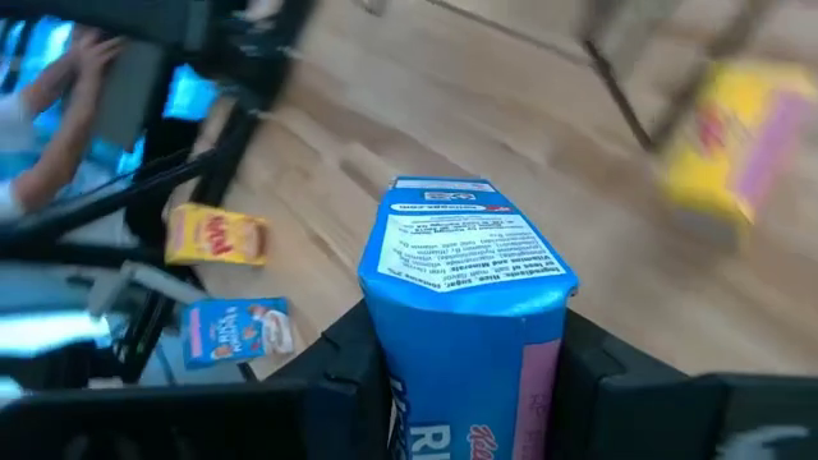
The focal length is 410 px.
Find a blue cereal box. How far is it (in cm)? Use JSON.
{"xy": [469, 283], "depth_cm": 7.5}
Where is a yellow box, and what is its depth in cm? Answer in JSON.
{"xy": [214, 235], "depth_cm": 56.3}
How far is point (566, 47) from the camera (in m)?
0.392
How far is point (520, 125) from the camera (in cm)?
40.8
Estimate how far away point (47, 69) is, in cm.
109.9
